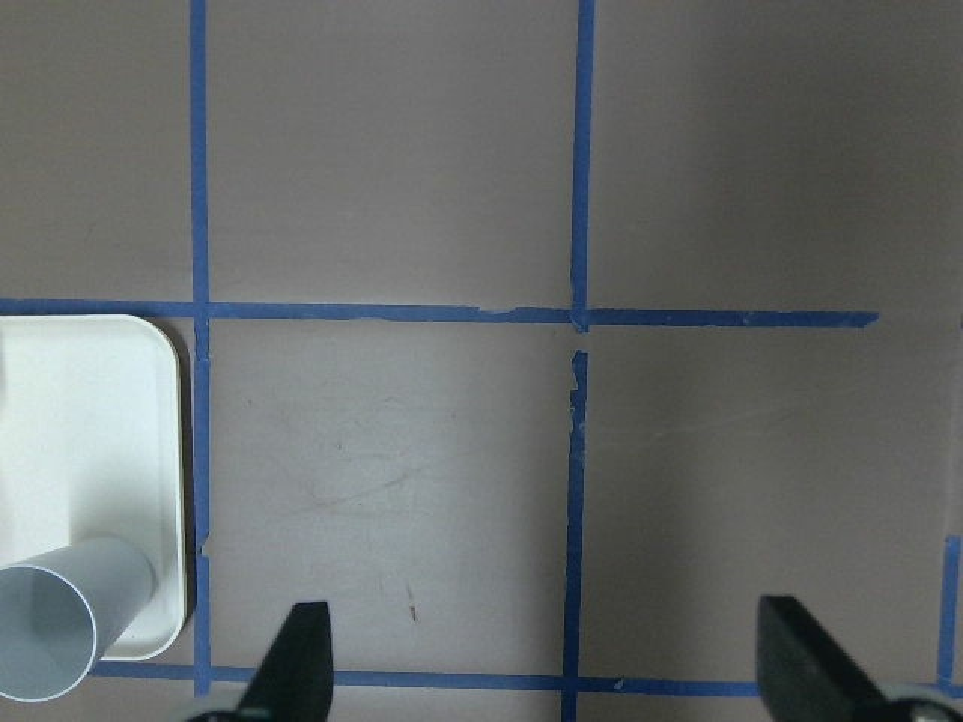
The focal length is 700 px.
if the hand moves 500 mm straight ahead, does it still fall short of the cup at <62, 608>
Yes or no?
no
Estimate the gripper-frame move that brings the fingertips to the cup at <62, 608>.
Move 27.5 cm to the left, 12.2 cm down and 25.9 cm forward.
